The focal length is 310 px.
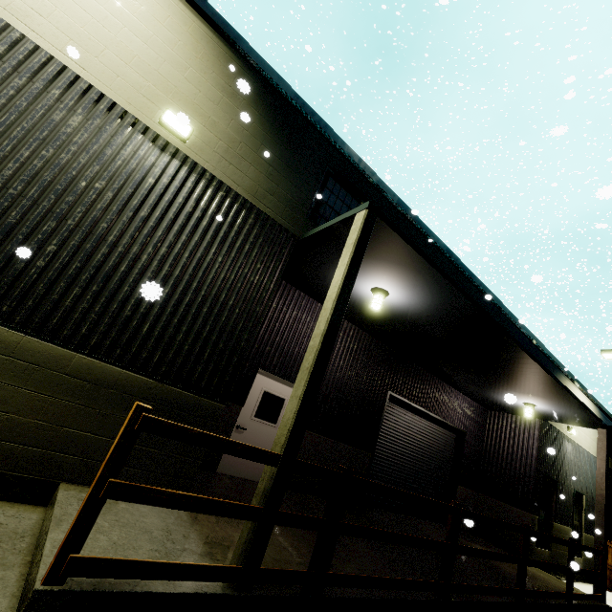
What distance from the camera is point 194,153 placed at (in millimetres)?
5223

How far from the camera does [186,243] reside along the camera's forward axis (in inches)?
197

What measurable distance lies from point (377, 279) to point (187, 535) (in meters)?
5.26

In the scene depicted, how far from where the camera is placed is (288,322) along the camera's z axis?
27.2 ft

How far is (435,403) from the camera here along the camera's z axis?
11617 millimetres

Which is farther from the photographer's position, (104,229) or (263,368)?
(263,368)

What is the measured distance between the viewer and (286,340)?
8.20m

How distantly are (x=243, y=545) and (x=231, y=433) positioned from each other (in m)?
4.21

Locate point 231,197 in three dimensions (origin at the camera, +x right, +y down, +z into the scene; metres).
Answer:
(-1.34, -1.96, 5.54)

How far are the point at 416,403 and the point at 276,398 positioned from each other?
5687 mm

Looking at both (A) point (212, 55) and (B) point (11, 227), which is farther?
(A) point (212, 55)

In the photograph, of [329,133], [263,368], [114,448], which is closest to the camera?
[114,448]

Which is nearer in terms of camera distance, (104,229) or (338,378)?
(104,229)

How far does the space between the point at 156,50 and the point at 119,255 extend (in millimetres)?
3516

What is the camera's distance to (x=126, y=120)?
15.3 feet

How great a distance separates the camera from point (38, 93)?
13.5 feet

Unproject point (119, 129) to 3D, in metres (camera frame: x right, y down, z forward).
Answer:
(-2.81, -2.66, 4.61)

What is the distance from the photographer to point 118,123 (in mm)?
4605

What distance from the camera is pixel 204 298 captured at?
5094 millimetres

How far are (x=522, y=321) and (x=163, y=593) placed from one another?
27.8ft

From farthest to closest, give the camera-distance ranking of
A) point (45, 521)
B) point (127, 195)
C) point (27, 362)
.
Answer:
point (127, 195) → point (27, 362) → point (45, 521)

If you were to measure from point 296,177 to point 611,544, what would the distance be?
21.2 metres

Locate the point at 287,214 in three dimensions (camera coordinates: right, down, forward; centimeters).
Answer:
(-38, -184, 618)
